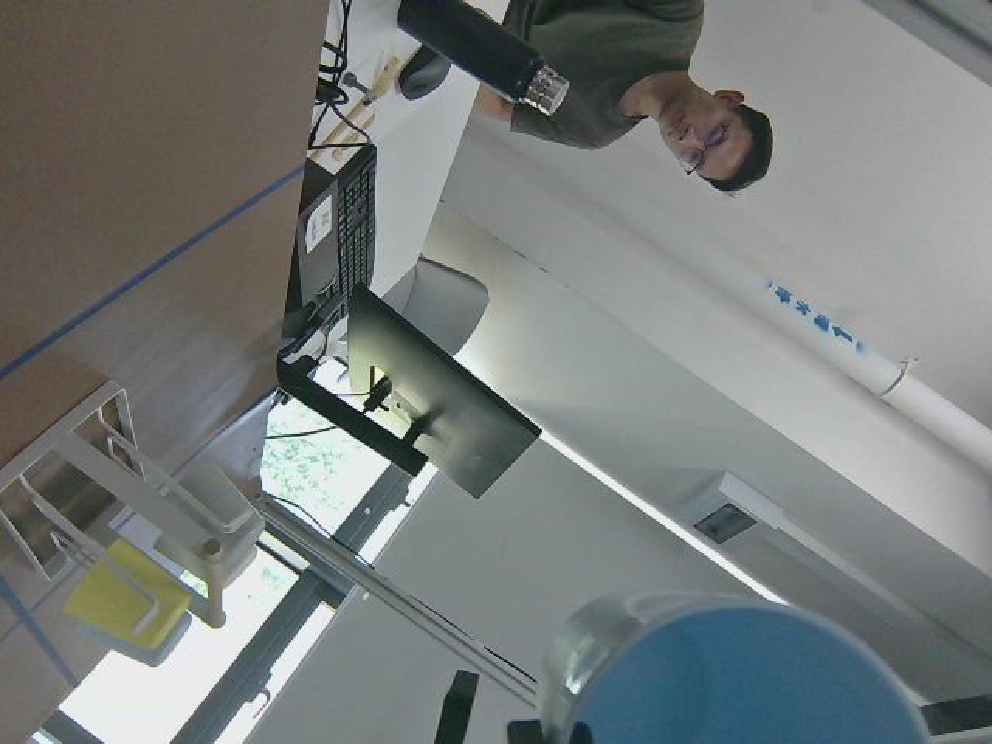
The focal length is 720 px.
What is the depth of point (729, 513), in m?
2.56
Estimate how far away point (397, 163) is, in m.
1.23
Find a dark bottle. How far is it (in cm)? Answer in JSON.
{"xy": [459, 31], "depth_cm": 88.5}
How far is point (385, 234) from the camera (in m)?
1.41
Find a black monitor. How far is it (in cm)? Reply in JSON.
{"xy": [425, 399], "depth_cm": 108.1}
